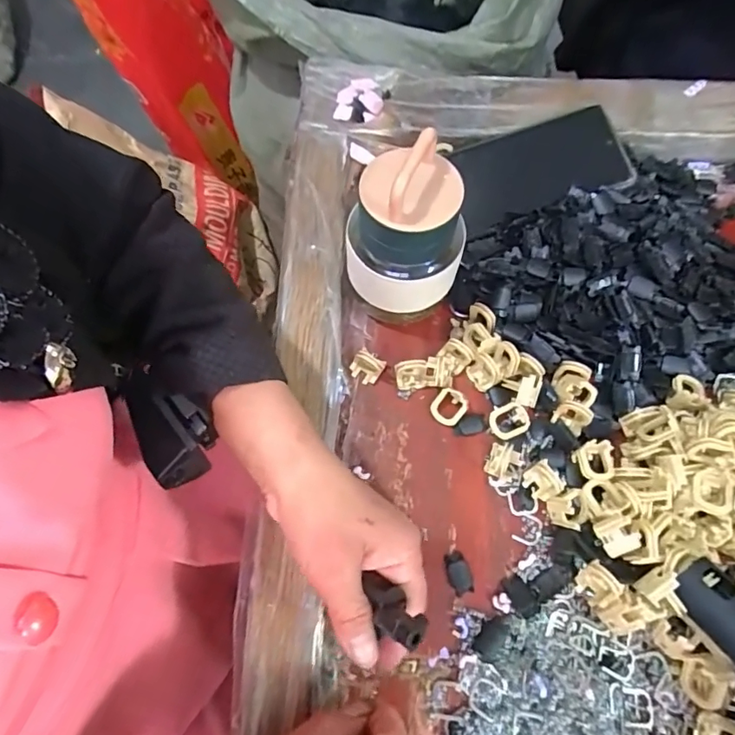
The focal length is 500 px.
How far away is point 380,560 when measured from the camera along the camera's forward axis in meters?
0.25

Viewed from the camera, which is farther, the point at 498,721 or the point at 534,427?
the point at 534,427

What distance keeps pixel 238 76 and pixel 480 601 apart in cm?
68.6

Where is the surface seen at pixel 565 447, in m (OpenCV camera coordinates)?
(0.134, 0.054, 0.341)

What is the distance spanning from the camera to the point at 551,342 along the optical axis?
342 millimetres

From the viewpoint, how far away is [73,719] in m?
0.28

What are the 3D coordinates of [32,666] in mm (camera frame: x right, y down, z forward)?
(-119, 106, 179)

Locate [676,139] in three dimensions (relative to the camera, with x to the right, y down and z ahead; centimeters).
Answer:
(25.3, -18.6, 41.1)

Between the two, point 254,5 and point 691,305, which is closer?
point 691,305

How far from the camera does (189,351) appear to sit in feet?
0.85

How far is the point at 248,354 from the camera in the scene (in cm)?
26.7

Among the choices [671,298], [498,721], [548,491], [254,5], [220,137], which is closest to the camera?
[498,721]

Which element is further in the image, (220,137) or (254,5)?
(220,137)

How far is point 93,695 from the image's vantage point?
28.8 centimetres

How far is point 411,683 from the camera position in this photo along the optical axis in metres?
0.29

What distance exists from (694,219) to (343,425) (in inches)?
12.70

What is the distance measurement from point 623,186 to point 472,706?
36.8 cm

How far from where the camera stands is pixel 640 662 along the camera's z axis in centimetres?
29.4

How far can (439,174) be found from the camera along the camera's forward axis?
0.973 feet

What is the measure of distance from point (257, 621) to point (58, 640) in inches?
4.81

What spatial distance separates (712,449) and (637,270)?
129mm

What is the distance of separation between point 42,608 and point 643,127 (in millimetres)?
497

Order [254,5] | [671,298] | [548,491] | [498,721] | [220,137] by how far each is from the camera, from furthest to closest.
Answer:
[220,137], [254,5], [671,298], [548,491], [498,721]
